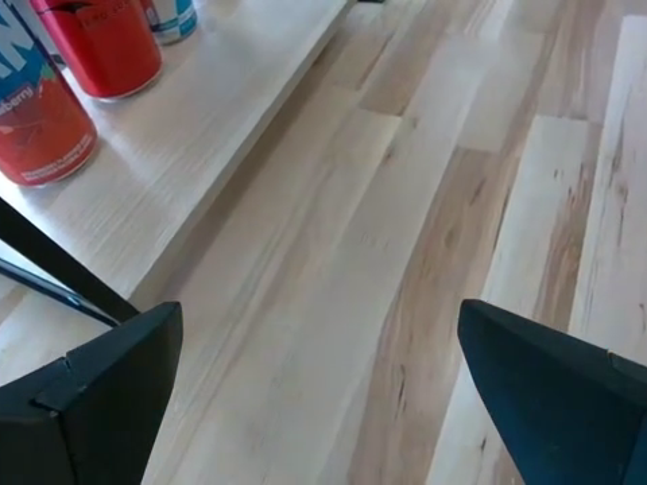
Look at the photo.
### distance from pixel (15, 150) to pixel (134, 451)?
A) 23.0 centimeters
B) 73.7 centimeters
C) 12.8 centimeters
D) 41.1 centimeters
A

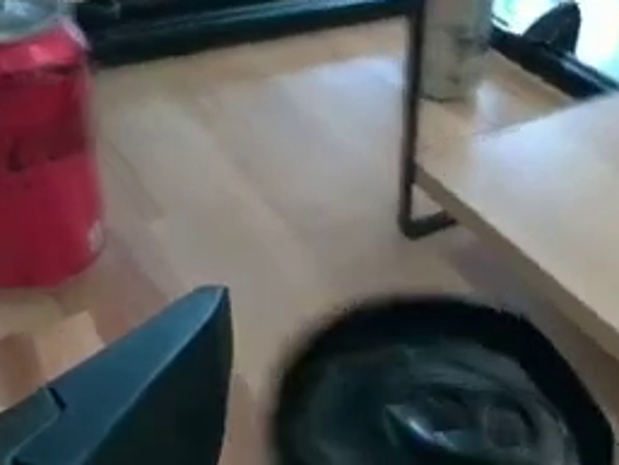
### distance from pixel (61, 425) to pixel (234, 83)?
A) 48.3 centimeters
B) 105.8 centimeters
C) 71.5 centimeters
A

